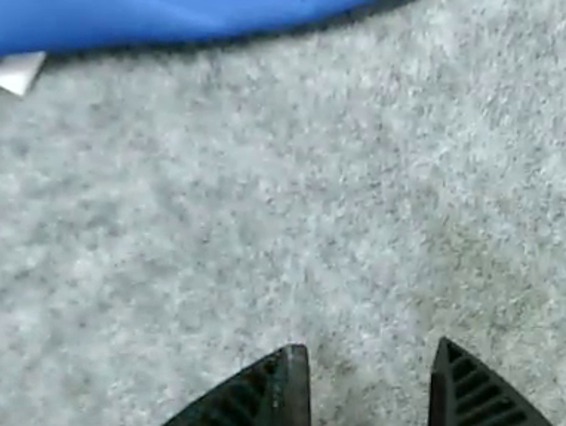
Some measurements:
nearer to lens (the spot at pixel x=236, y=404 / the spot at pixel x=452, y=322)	the spot at pixel x=236, y=404
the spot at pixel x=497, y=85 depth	15 cm
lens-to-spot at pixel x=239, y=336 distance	13 cm
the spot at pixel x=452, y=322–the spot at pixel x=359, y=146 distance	4 cm
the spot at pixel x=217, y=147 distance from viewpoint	13 cm
